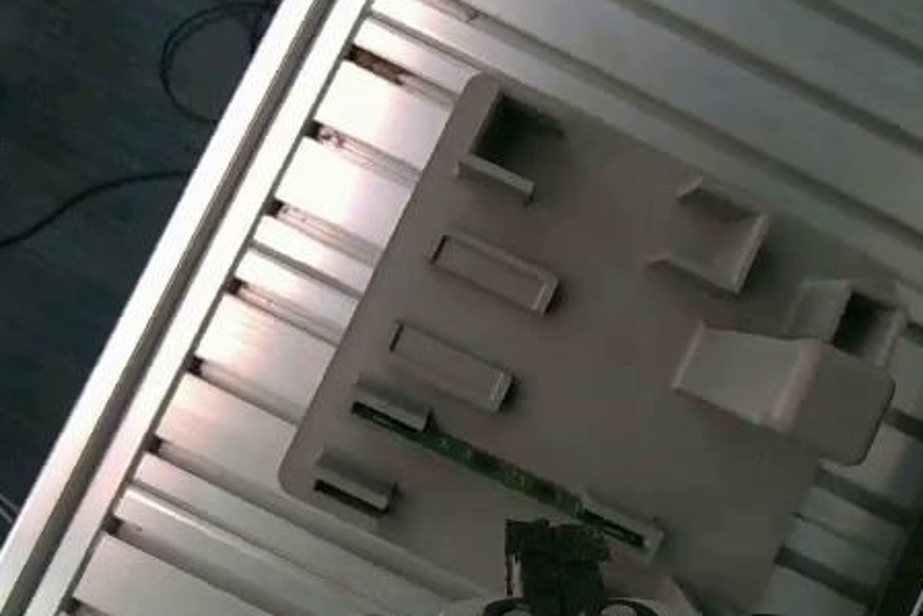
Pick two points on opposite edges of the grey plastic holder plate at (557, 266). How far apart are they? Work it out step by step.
Physical size ≈ 21.6 cm
Opposite edges: (376, 274), (808, 483)
Size in pixels = sqrt((808 - 376)^2 + (483 - 274)^2) = 480 px
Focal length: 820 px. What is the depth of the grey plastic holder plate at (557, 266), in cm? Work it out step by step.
Depth = focal length * physical size / size in pixels = 820 * 21.6 / 480 = 36.9 cm
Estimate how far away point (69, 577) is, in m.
0.360
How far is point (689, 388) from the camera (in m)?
0.349
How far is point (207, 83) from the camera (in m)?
1.202
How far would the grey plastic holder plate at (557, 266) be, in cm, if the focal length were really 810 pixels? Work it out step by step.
Depth = focal length * physical size / size in pixels = 810 * 21.6 / 480 = 36.5 cm
